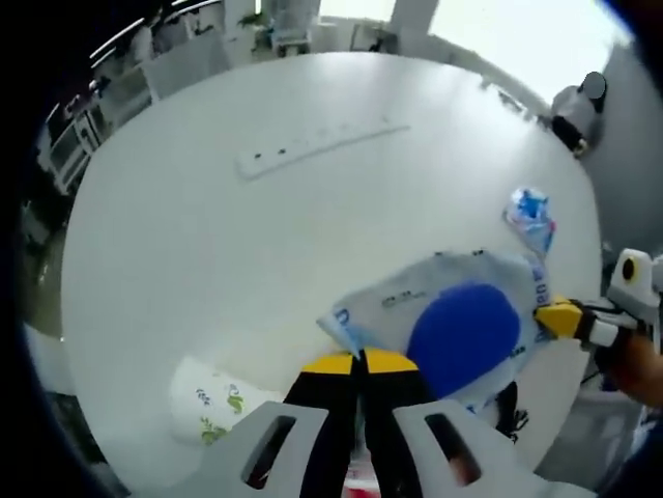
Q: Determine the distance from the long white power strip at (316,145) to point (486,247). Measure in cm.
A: 27.0 cm
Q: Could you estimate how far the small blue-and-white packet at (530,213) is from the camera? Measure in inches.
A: 11.1 in
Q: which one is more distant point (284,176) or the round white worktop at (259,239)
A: point (284,176)
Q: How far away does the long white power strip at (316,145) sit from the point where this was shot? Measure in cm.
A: 28.2 cm
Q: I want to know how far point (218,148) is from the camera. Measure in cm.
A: 25.9 cm
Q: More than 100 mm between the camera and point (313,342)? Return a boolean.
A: true
